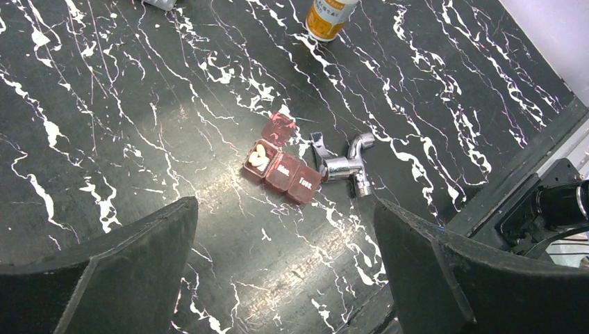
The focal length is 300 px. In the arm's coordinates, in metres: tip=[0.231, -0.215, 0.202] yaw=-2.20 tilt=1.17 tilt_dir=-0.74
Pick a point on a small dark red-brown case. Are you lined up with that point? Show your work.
Small dark red-brown case: pixel (283, 168)
Where the gripper would land if lowered vertically: (240, 232)
Gap right in the image ≈ 0.042 m
Gap up in the image ≈ 0.069 m
Image right, in the arm's axes = (cos(yaw), sin(yaw)) = (cos(-2.20), sin(-2.20)) = (-0.589, -0.808)
Image up, in the arm's axes = (-sin(yaw), cos(yaw)) = (0.808, -0.589)
Move = gap right × image right + gap up × image up = 0.042 × (-0.589, -0.808) + 0.069 × (0.808, -0.589) = (0.031, -0.075) m
Target = tip + move = (0.231, -0.215) + (0.031, -0.075) = (0.262, -0.290) m
Distance to move = √(0.031² + (-0.075)²) = 0.081 m
Lined up (within 0.02 m)? 0.081 ≥ 0.02, so no
